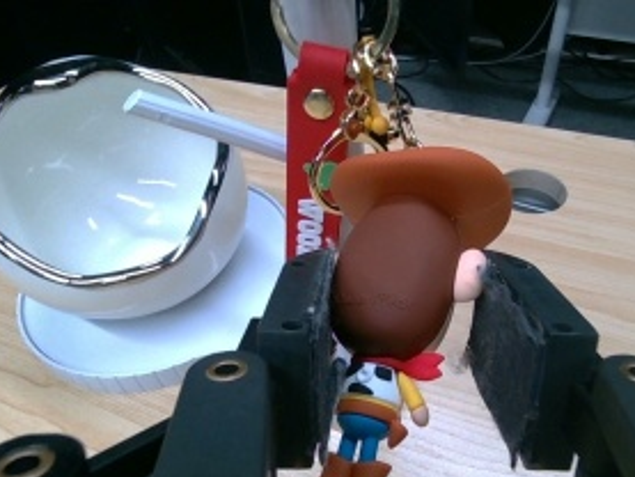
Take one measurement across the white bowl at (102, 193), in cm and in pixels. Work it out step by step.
Actual size ≈ 13.1 cm
Edge pixels: (2, 93), (205, 282)
Size in the image = √((205 - 2)² + (282 - 93)²) = 277 px
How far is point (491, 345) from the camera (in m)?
0.095
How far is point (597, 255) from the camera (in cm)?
30.2
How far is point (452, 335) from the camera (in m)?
0.271
